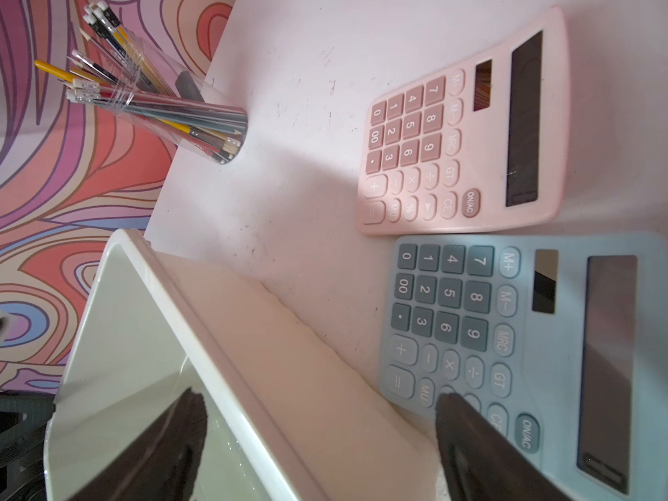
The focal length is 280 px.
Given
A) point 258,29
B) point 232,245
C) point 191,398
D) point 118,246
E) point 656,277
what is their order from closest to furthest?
point 191,398, point 656,277, point 118,246, point 232,245, point 258,29

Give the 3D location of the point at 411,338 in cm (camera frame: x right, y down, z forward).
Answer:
(5.6, 6.0, 20.7)

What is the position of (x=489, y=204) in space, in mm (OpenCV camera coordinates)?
(99, -28, 182)

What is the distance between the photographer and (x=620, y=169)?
0.558 ft

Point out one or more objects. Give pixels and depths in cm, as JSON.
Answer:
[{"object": "blue calculator", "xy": [545, 338], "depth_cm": 16.0}]

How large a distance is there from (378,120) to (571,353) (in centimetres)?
20.6

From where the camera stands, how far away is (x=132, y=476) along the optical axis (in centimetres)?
6.1

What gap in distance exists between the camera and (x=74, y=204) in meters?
0.48

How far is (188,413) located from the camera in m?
0.08

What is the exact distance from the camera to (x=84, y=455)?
0.27 m

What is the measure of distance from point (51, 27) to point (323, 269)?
19.89 inches

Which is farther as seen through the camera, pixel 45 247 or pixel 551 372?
pixel 45 247

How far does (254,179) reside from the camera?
0.37 m

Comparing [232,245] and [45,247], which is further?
[45,247]

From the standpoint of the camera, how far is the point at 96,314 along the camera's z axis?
0.23 m

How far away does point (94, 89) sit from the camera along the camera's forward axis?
0.27 m

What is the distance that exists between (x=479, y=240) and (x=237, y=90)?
0.41 metres

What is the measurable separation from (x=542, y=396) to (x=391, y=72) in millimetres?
268
